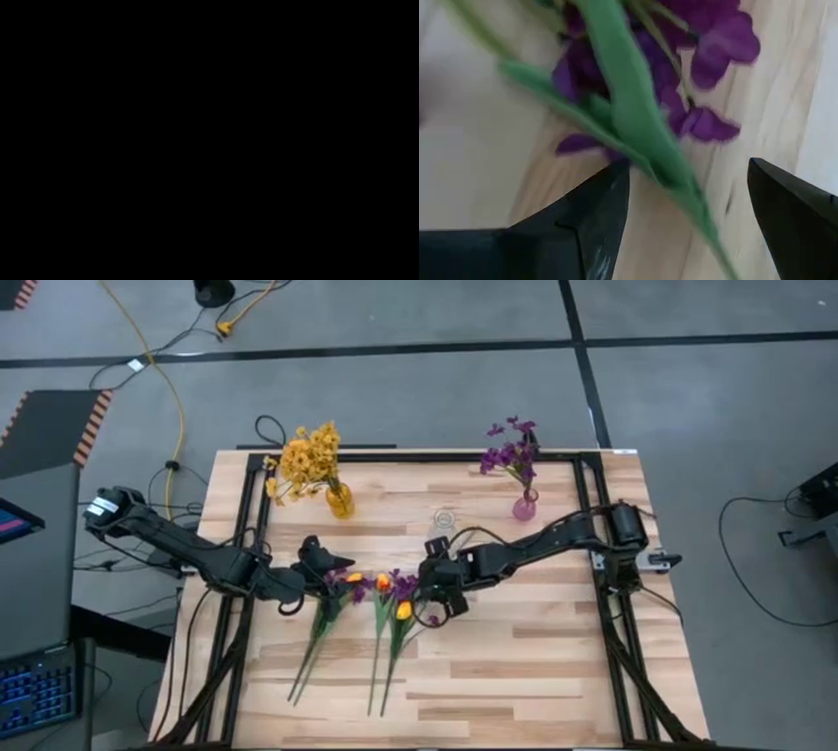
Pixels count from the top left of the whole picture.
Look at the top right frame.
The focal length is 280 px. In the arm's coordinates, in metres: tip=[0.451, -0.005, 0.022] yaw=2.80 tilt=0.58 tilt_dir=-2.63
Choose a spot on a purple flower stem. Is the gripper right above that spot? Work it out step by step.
Purple flower stem: pixel (643, 113)
Spot straight below the gripper: (666, 166)
Error right in the image ≈ -0.022 m
Error up in the image ≈ 0.021 m
Image right, in the arm's axes = (cos(yaw), sin(yaw)) = (cos(2.80), sin(2.80)) = (-0.942, 0.335)
Image up, in the arm's axes = (-sin(yaw), cos(yaw)) = (-0.335, -0.942)
Move = error right · image right + error up · image up = -0.022 · (-0.942, 0.335) + 0.021 · (-0.335, -0.942) = (0.014, -0.027) m
Goal = tip + move = (0.451, -0.005) + (0.014, -0.027) = (0.465, -0.032) m
Length of the move = √(0.014² + (-0.027)²) = 0.030 m
Lined up (within 0.02 m)? 0.030 ≥ 0.02, so no
